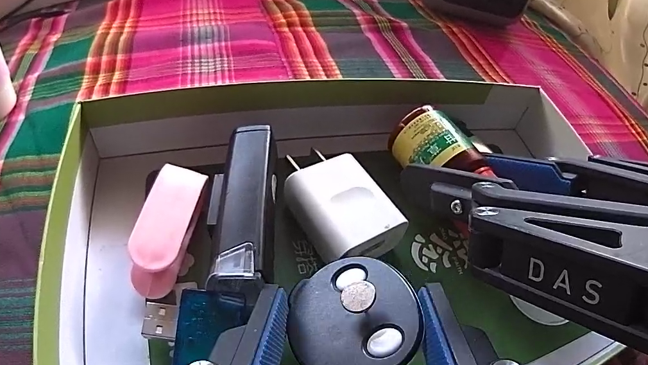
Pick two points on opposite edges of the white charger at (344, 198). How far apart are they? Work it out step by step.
Physical size: about 3.4 cm
Edge pixels: (304, 232), (371, 176)
Size in pixels = sqrt((371 - 304)^2 + (232 - 176)^2) = 87 px
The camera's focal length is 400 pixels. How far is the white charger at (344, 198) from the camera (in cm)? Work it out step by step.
Distance = focal length * physical size / size in pixels = 400 * 3.4 / 87 = 15.6 cm
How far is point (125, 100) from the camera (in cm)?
14.3
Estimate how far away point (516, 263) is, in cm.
8.8
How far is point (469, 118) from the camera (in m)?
0.21
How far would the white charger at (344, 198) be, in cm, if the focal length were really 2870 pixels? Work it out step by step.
Distance = focal length * physical size / size in pixels = 2870 * 3.4 / 87 = 112.2 cm
